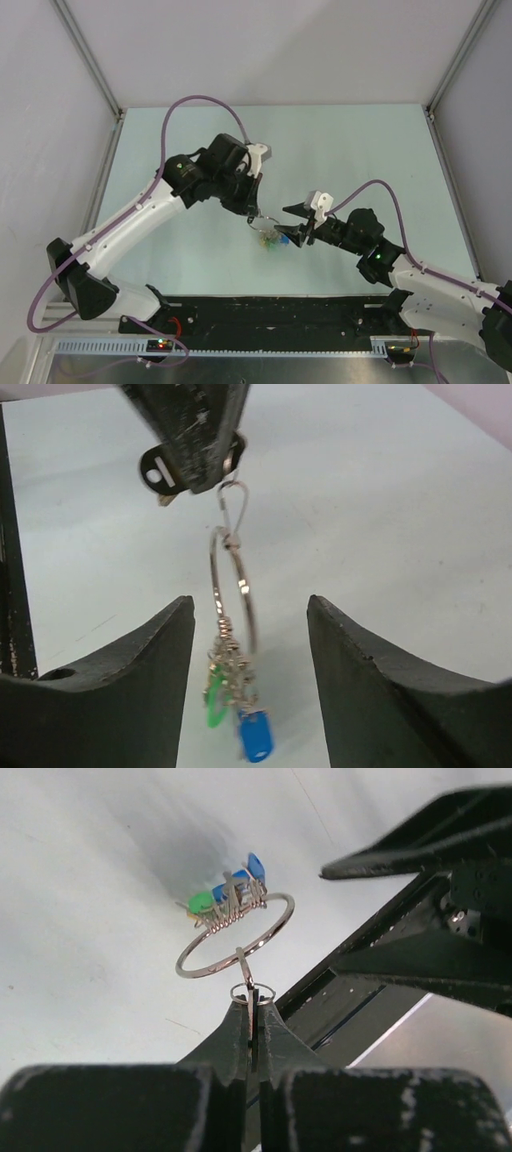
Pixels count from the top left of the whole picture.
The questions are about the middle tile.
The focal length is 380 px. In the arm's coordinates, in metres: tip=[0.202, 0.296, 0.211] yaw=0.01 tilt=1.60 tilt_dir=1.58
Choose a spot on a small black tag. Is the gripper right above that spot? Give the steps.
Small black tag: pixel (156, 472)
Spot straight below the gripper: (231, 743)
Gap right in the picture: about -0.042 m
Gap up in the picture: about 0.052 m
Picture right, in the arm's axes = (cos(yaw), sin(yaw)) = (cos(0.01), sin(0.01)) = (1.000, 0.010)
Picture up, in the arm's axes = (-sin(yaw), cos(yaw)) = (-0.010, 1.000)
Move = gap right * picture right + gap up * picture up = -0.042 * (1.000, 0.010) + 0.052 * (-0.010, 1.000) = (-0.043, 0.052) m
Goal = tip + move = (0.202, 0.296) + (-0.043, 0.052) = (0.159, 0.348) m
Length of the move = sqrt((-0.043)^2 + 0.052^2) = 0.067 m
Lined up (within 0.02 m)? 0.067 >= 0.02, so no
